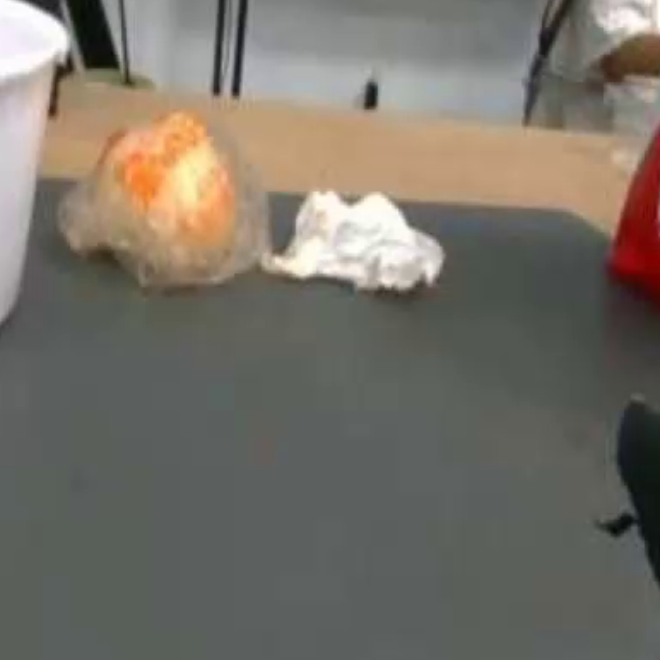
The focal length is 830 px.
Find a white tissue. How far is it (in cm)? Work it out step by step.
Pixel: (363, 241)
Edge pixels: (295, 229), (444, 254)
Span in pixels = √((444 - 295)² + (254 - 229)²) = 151 px
Physical span ≈ 8.7 cm
Depth = focal length × physical span / span in pixels = 830 × 8.7 / 151 = 47.8 cm
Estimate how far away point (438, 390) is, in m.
0.378
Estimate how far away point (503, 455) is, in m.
0.343
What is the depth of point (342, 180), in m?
0.635
